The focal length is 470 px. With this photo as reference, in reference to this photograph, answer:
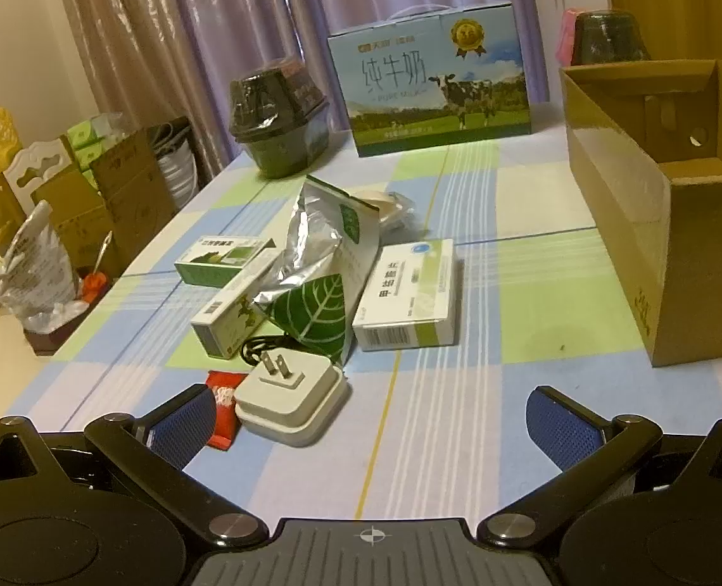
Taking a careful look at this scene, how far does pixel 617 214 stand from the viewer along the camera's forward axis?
31.5cm

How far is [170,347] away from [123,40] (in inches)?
70.37

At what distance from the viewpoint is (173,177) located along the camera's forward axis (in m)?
1.581

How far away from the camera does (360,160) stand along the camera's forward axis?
2.355 feet

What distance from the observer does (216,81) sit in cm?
161.3

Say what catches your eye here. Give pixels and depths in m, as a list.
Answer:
- open cardboard box (715,218): 0.197 m

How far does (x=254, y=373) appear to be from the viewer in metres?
0.322

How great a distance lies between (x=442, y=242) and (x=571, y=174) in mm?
223

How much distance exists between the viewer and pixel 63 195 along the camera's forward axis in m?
1.157

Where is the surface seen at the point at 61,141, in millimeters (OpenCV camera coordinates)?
(-1100, -542, 1421)

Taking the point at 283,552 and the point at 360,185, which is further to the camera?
the point at 360,185

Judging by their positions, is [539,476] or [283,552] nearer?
[283,552]

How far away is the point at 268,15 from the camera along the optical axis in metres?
1.441

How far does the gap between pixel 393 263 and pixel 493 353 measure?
12.9 centimetres

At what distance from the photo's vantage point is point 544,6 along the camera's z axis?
112.8 centimetres

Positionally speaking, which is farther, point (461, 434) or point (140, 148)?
point (140, 148)

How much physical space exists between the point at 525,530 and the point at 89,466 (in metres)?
0.077

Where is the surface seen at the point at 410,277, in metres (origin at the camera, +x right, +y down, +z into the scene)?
(0.040, -0.013, 0.385)
